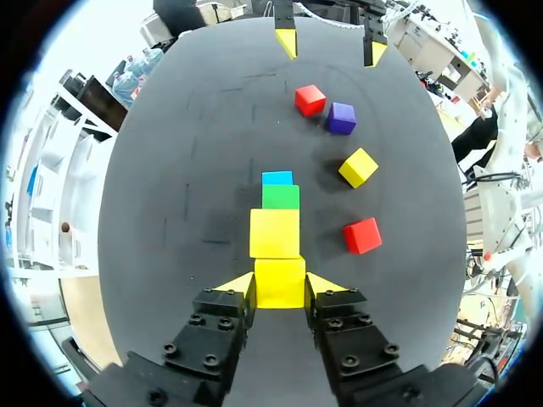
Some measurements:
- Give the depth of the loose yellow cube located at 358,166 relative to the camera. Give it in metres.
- 0.178 metres.
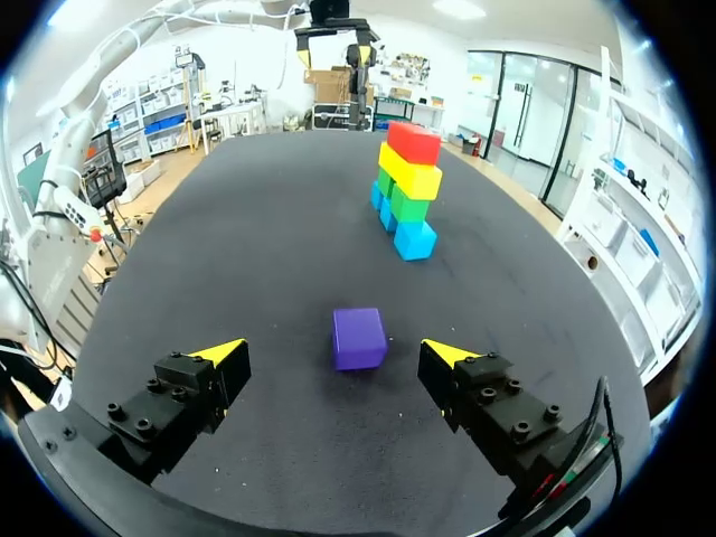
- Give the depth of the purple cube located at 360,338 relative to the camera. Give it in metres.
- 0.134 metres.
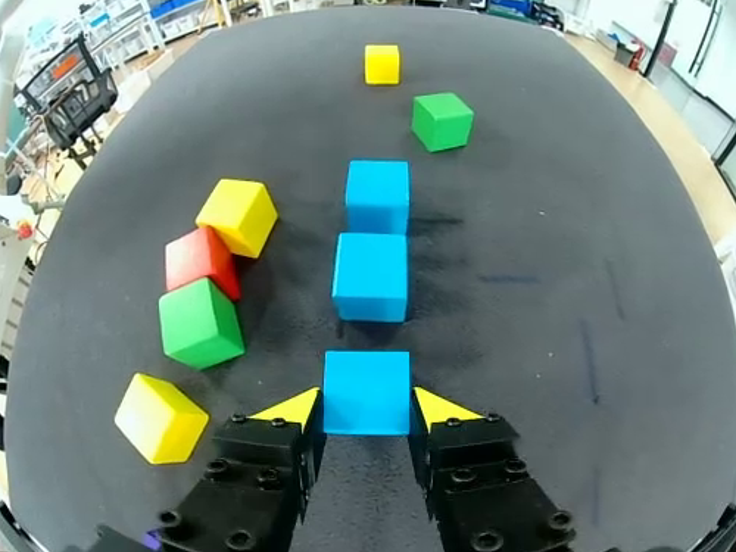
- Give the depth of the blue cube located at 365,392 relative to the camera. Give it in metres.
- 0.102 metres.
